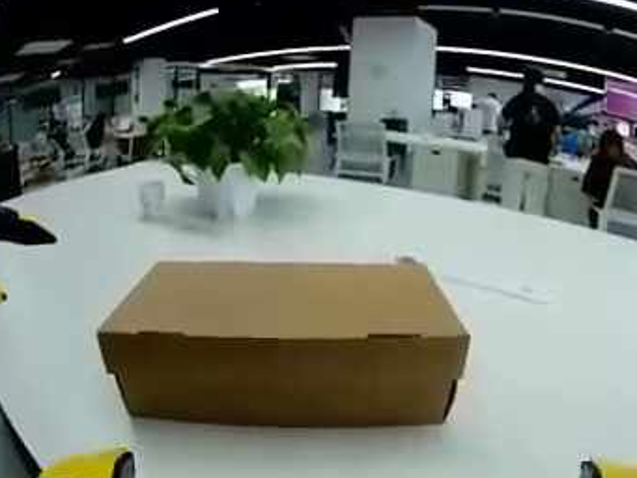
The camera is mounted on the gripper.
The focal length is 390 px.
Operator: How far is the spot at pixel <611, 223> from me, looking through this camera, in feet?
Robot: 7.0
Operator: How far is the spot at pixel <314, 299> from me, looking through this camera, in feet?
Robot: 1.1
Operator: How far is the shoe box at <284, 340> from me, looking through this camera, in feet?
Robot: 0.9
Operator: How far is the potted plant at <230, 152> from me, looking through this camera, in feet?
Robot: 2.6
